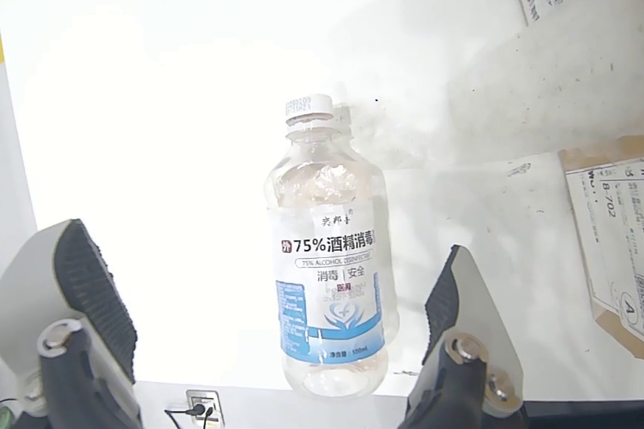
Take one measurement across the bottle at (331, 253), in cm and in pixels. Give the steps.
Actual span ≈ 17.4 cm
Edges: (315, 94), (346, 396)
Apparent span = √((346 - 315)² + (396 - 94)²) = 304 px
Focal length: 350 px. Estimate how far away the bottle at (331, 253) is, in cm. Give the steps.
Distance from the camera = focal length · actual span / apparent span = 350 · 17.4 / 304 = 20.0 cm
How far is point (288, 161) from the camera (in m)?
0.21
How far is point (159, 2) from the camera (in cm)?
27.4
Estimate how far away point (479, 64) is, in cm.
20.3
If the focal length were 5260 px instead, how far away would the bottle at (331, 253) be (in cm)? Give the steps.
Distance from the camera = focal length · actual span / apparent span = 5260 · 17.4 / 304 = 301.1 cm
